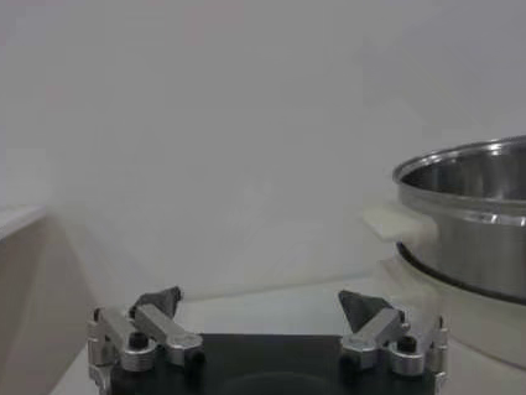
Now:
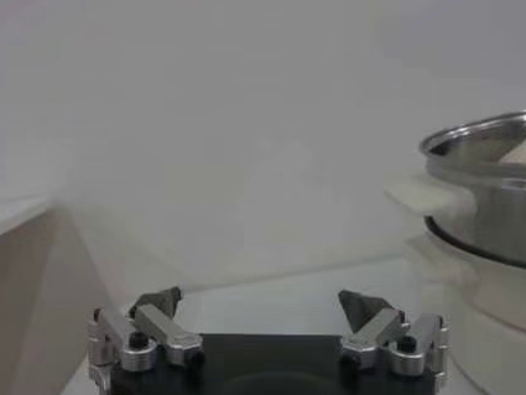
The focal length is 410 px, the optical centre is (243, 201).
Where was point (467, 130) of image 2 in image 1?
[438, 158]
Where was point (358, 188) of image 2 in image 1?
[341, 207]
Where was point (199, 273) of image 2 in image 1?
[186, 285]
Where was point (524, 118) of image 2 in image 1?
[490, 147]
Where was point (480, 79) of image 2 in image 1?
[459, 107]
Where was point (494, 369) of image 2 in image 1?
[456, 387]
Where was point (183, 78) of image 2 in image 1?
[175, 96]
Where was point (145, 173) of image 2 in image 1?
[135, 187]
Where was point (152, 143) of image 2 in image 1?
[144, 157]
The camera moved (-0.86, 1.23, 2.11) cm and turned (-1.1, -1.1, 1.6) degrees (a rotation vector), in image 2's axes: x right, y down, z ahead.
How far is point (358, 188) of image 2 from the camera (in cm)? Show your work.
Same point in image 1: (341, 207)
Lens distortion: small
With the camera's turn undone = (341, 207) rotated by (1.1, 1.1, -1.6) degrees = (349, 196)
Shift in x = 349 − 358 = -9 px, too small to triangulate
Estimated depth ≈ 63.8 cm
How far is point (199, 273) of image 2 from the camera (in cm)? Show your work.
Same point in image 1: (186, 285)
Lens distortion: small
With the camera's turn undone = (186, 285) rotated by (1.1, 1.1, -1.6) degrees = (196, 278)
Shift in y = 278 − 273 = 5 px, too small to triangulate
Estimated depth ≈ 68.5 cm
